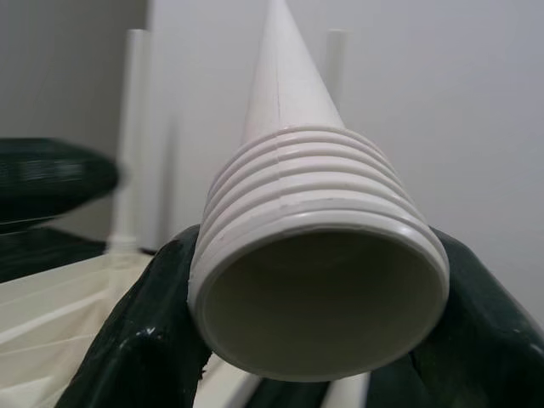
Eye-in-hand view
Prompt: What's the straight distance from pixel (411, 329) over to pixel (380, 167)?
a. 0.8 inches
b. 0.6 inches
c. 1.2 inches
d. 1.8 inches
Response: c.

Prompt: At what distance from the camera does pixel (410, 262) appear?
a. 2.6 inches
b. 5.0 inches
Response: a.

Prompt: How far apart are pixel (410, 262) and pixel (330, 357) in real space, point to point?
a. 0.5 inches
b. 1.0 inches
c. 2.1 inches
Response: b.

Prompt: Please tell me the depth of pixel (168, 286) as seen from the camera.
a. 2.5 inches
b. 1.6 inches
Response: a.

